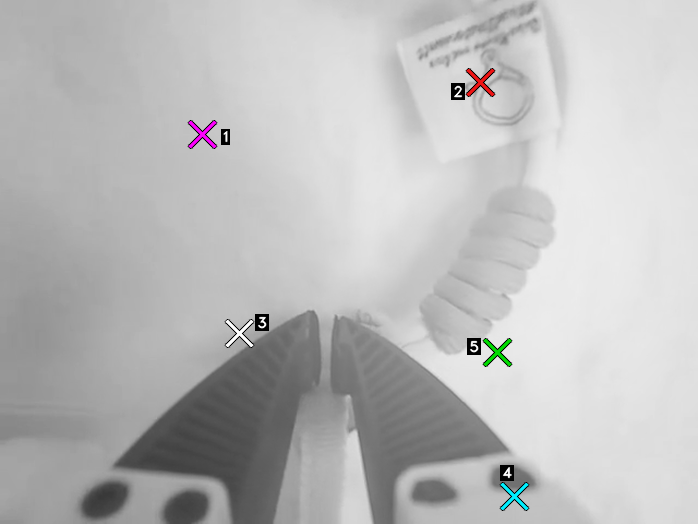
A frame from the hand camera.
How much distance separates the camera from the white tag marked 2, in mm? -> 116 mm
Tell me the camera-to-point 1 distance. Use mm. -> 123 mm
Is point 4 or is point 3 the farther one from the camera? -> point 3
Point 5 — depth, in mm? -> 133 mm
